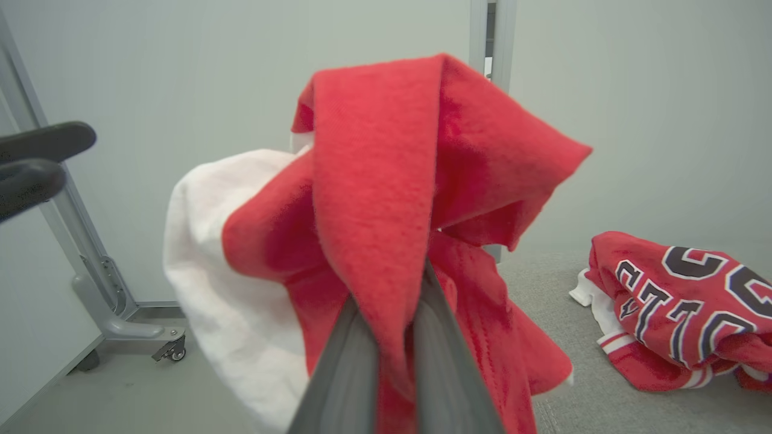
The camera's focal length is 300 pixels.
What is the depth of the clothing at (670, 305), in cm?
23.9
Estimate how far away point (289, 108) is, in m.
0.60
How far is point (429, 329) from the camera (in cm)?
6.7
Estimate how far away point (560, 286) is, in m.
0.37
